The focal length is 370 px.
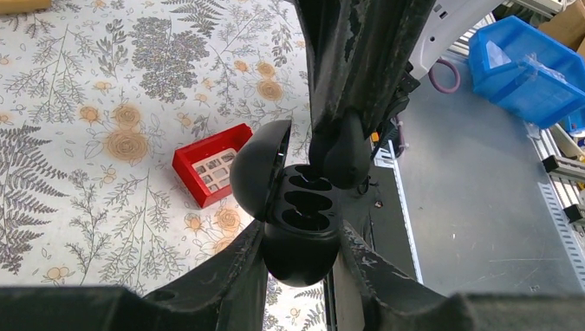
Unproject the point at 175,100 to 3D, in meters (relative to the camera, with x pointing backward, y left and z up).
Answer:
(-0.486, 0.149, 0.083)

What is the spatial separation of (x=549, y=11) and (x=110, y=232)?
2.058m

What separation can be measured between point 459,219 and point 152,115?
463mm

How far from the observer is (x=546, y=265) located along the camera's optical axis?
1.913ft

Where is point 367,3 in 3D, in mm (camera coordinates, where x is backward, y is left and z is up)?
(-92, -18, 40)

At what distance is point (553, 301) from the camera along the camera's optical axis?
0.033m

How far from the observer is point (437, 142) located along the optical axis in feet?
2.100

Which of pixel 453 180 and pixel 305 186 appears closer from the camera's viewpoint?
pixel 305 186

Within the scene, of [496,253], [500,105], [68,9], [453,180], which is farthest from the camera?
[500,105]

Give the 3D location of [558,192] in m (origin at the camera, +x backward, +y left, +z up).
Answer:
(-0.707, -0.524, -0.053)

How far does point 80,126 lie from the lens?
1.373 feet

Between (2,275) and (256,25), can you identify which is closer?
(2,275)

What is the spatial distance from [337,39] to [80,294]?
0.270 feet

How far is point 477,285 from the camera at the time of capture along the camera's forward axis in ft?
1.660

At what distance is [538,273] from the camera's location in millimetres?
568

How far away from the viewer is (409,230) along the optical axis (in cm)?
51.3

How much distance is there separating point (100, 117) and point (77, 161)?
0.207 feet

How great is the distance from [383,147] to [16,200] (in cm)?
46.8

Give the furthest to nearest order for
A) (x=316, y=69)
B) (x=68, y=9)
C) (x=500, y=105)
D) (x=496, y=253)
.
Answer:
1. (x=500, y=105)
2. (x=496, y=253)
3. (x=68, y=9)
4. (x=316, y=69)

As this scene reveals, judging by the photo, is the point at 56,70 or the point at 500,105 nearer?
the point at 56,70

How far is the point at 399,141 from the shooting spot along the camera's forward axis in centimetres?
59.9

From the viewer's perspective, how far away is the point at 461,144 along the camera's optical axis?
66.5 cm

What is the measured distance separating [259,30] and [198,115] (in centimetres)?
21.7
